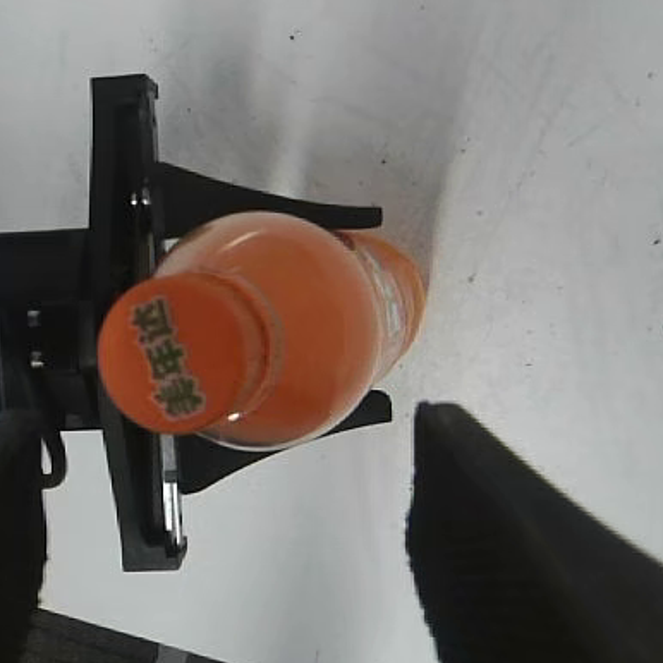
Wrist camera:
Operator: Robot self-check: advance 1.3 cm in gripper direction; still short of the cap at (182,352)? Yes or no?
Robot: yes
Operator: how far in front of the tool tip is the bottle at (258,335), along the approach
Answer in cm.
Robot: around 3.7 cm
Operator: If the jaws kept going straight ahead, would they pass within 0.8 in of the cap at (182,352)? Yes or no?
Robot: yes
